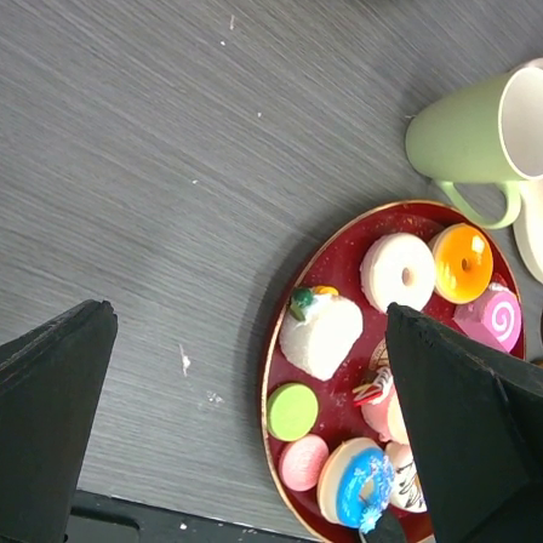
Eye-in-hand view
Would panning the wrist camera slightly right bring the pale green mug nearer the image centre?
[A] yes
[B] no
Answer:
A
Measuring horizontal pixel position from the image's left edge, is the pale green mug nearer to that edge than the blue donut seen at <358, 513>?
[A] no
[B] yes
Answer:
A
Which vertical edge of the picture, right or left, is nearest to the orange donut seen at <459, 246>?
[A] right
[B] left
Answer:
A
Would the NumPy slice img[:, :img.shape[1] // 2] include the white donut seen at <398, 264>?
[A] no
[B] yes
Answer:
A
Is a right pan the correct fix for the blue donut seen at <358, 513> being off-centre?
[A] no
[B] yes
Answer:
B
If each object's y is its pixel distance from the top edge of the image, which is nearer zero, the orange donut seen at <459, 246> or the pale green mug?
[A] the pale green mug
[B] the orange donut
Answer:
A
